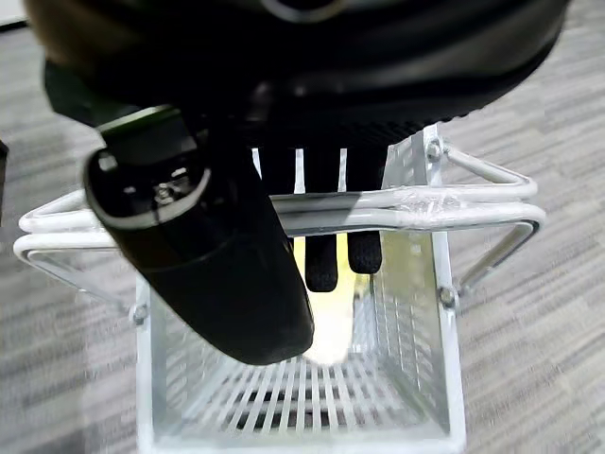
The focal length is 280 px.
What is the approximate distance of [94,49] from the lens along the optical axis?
0.138 ft

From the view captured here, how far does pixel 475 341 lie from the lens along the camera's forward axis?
2.055 feet

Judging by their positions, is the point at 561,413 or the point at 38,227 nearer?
the point at 38,227

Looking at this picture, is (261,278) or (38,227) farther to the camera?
(38,227)

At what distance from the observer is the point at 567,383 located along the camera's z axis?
1.924 feet

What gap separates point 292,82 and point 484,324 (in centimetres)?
76.3

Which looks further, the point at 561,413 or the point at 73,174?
the point at 73,174

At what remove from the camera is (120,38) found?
1.60 inches

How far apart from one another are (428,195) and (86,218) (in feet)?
0.417

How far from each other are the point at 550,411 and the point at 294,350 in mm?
753

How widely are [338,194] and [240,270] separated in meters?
0.048

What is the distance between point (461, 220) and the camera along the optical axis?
0.099 m

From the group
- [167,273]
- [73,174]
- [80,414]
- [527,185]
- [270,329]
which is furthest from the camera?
[73,174]

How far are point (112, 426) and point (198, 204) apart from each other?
0.700 meters

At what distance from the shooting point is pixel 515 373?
596 millimetres

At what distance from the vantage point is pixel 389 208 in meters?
0.096

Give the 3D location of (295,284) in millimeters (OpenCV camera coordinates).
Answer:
(-2, 13, 78)

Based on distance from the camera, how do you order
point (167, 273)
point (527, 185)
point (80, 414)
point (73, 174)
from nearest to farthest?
point (167, 273) → point (527, 185) → point (80, 414) → point (73, 174)

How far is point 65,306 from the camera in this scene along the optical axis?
0.654 m

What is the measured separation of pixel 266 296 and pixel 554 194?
109.0cm

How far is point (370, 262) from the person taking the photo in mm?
125

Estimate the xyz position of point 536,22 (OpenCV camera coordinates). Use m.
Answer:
(0.038, -0.035, 0.046)

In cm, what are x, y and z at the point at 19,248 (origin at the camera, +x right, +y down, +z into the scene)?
(-12.6, 0.6, 12.7)
